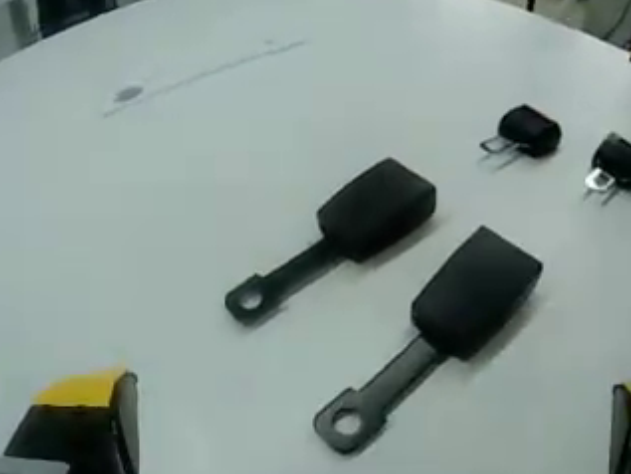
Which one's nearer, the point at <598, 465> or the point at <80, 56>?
The point at <598, 465>.
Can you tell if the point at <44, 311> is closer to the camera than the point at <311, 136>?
Yep.
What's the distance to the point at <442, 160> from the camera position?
34 centimeters.
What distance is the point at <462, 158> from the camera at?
34 centimeters.
